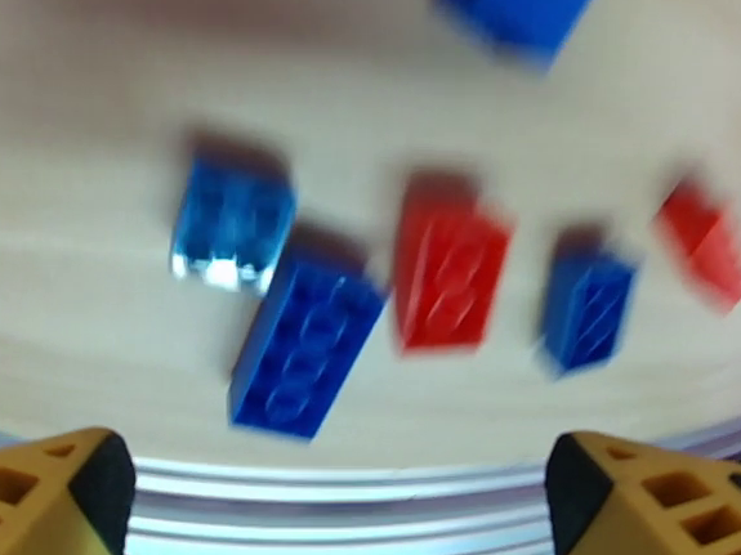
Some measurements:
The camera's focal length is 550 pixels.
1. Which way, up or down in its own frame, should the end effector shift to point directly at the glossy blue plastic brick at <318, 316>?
down
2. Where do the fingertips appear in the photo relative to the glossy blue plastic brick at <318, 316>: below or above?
below
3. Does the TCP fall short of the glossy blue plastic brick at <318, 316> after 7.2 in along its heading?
no
